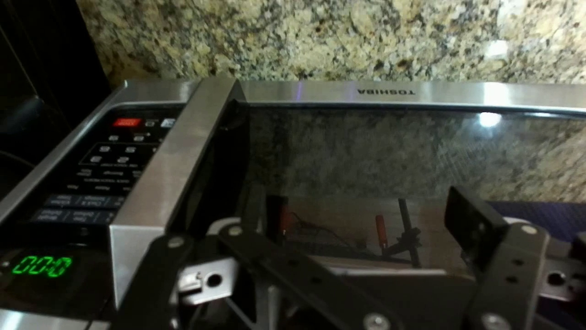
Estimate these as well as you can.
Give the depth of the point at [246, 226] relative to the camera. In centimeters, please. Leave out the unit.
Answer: 12.0
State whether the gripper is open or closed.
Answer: The gripper is open, with its two sides spread apart.
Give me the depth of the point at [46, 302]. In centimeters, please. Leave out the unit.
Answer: 15.7
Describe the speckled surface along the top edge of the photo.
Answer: Tan, grey and black granite-like stone
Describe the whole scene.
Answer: A silver and black Toshiba microwave appears upside down against speckled stone, with its keypad and lit green display on the left. Its dark, glossy door reflects the surroundings, including some red objects. Dark gripper parts with metal screws cover the lower part of the view.
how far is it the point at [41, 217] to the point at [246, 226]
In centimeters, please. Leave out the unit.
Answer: 15.3
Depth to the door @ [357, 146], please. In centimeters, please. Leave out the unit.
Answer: 25.3
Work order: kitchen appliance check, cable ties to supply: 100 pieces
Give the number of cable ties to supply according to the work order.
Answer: 100 pieces
